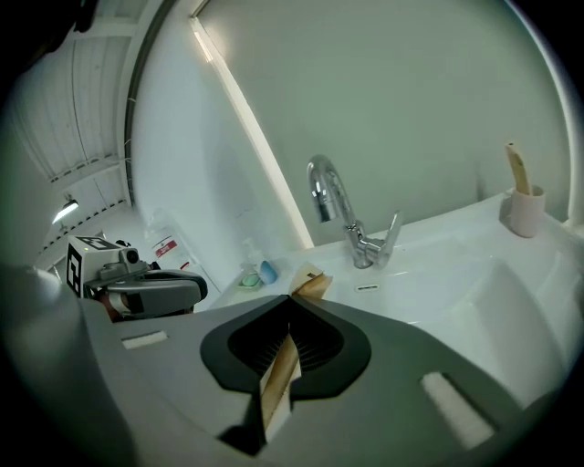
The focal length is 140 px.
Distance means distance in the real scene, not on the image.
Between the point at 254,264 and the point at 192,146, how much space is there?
21.83 inches

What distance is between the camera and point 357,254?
0.944 ft

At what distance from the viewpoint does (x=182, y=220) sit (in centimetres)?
80.7

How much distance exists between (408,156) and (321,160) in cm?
35.8

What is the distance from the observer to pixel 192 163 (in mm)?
502

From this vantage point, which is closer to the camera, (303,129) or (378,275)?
(378,275)

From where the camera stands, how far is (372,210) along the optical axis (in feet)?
1.41

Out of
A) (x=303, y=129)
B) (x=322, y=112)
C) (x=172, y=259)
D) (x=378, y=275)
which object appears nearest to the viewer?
(x=378, y=275)

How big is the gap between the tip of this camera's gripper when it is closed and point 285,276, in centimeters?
33.9

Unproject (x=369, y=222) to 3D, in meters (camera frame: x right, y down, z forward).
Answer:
(0.269, -0.024, 0.451)

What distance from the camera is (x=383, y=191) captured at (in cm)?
38.9

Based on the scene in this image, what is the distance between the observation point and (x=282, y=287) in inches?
15.65

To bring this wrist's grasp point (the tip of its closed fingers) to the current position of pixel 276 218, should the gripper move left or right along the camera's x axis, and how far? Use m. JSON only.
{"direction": "left", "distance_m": 0.050}

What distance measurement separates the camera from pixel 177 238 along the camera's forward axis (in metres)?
0.95

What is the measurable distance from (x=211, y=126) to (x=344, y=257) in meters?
0.60

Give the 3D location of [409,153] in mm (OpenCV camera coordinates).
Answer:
(344, -222, 305)

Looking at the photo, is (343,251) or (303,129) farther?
(303,129)

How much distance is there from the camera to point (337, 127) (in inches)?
14.22

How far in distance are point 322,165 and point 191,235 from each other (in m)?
1.02

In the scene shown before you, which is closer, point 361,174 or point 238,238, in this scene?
point 361,174

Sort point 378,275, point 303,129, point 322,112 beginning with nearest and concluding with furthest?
point 378,275 → point 322,112 → point 303,129

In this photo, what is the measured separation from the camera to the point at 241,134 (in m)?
0.43

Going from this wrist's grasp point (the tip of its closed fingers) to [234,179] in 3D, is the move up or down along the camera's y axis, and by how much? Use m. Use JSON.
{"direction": "up", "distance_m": 0.219}

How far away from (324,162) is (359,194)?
31.1 centimetres

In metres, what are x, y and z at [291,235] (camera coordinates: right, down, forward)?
(-0.005, 0.027, 0.532)

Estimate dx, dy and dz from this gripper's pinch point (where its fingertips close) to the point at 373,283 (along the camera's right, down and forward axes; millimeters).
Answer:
(177, 62, 149)

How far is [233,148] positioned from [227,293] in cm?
51.8
